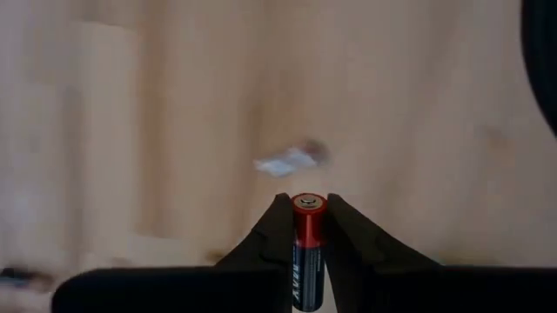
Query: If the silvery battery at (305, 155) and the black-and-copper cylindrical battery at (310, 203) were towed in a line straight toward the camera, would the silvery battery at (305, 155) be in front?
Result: No.
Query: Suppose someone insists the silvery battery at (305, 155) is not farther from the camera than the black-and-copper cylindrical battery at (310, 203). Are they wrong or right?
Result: Wrong.
